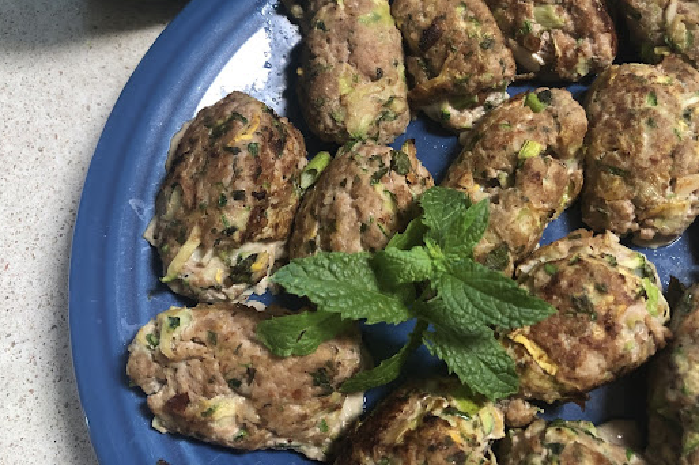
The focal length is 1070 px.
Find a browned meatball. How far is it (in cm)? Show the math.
Position in the image: (244, 382)
Edges: (129, 352), (361, 409)
Apparent span = √((361 - 129)² + (409 - 352)²) = 239 px
Physical span ≈ 7.8 cm
Depth = focal length · physical span / apparent span = 1070 · 7.8 / 239 = 34.9 cm
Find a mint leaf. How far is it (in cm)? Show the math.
Position in the image: (344, 287)
Edges: (283, 267), (411, 313)
Apparent span = √((411 - 283)² + (313 - 267)²) = 136 px
Physical span ≈ 4.3 cm
Depth = focal length · physical span / apparent span = 1070 · 4.3 / 136 = 33.8 cm
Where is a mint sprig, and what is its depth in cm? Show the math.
Position in the image: (419, 295)
Edges: (275, 279), (552, 309)
Apparent span = √((552 - 275)² + (309 - 279)²) = 279 px
Physical span ≈ 8.9 cm
Depth = focal length · physical span / apparent span = 1070 · 8.9 / 279 = 34.1 cm
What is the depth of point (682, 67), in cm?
38.3
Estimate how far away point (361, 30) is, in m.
0.391
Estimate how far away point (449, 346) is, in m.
0.341
